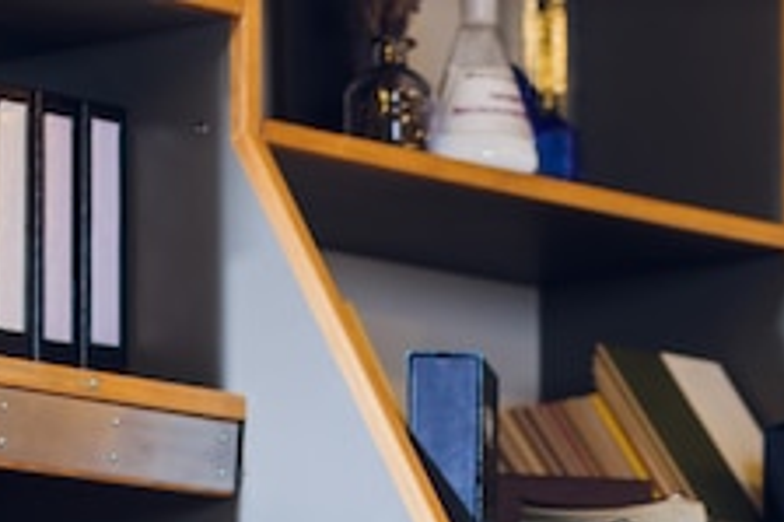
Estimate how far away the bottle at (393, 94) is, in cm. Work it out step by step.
Endpoints: (388, 38), (388, 144)
Actual size: about 11.1 cm
Size in the image = 144 - 38 = 106 px
Focal length: about 3480 px
Depth = focal length * actual size / size in the image = 3480 * 11.1 / 106 = 364.4 cm
